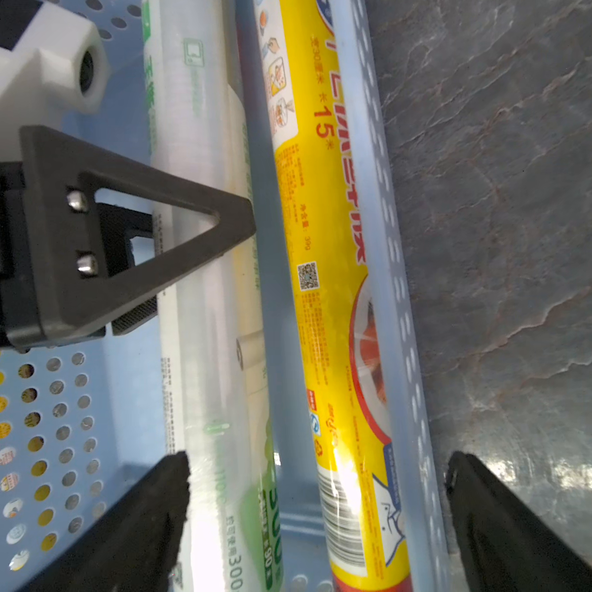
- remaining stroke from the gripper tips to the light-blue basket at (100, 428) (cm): 11
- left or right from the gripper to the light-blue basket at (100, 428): left
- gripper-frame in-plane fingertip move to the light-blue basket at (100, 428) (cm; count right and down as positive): -16, 11
